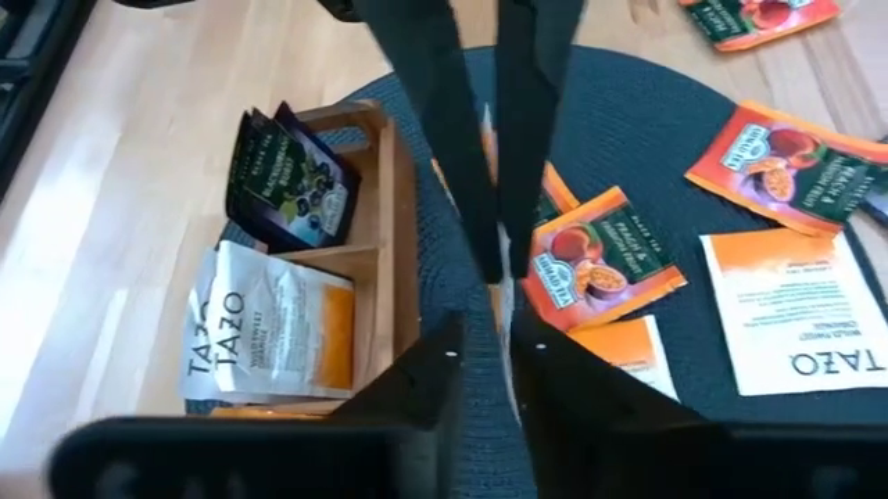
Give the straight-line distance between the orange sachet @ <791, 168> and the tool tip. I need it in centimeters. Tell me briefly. About 22.7 cm straight-line.
